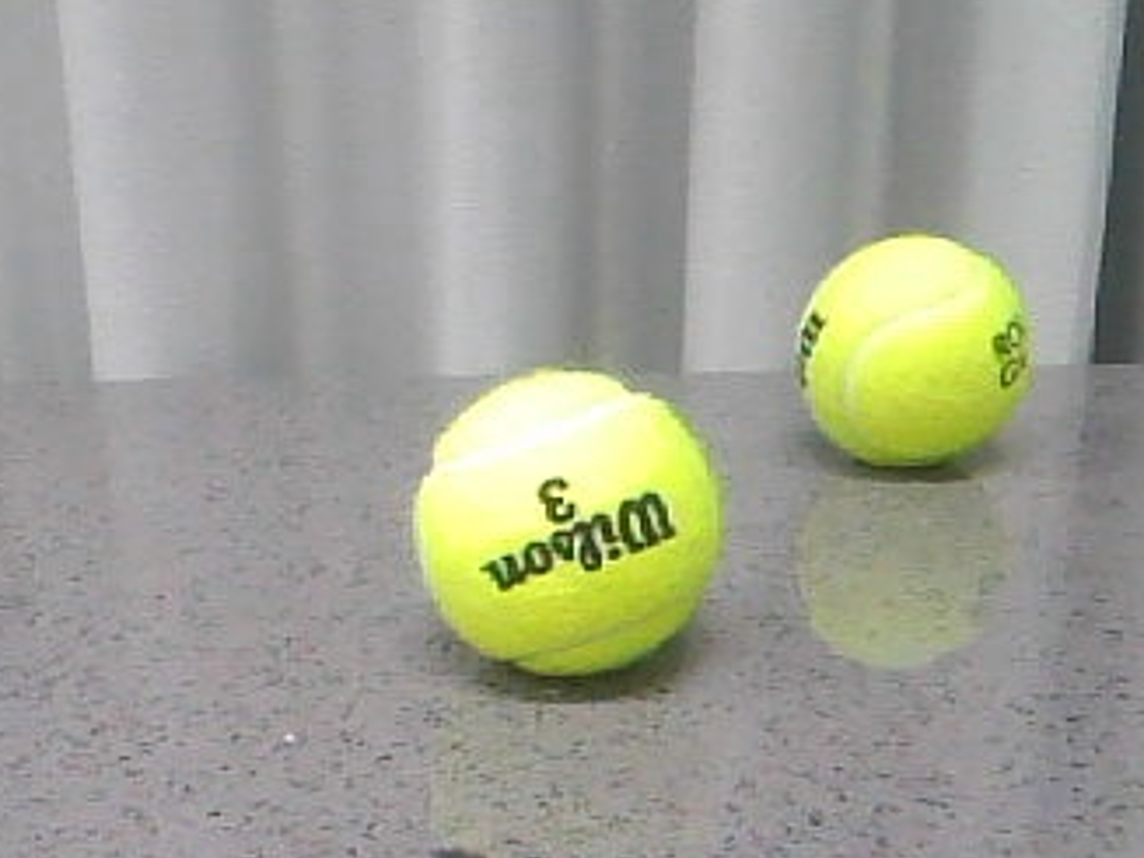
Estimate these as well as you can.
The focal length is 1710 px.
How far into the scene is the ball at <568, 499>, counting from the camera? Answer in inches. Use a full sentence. The ball at <568, 499> sits 14.8 in from the camera.
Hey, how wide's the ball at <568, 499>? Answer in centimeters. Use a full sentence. The width across the ball at <568, 499> works out to 6.7 cm.
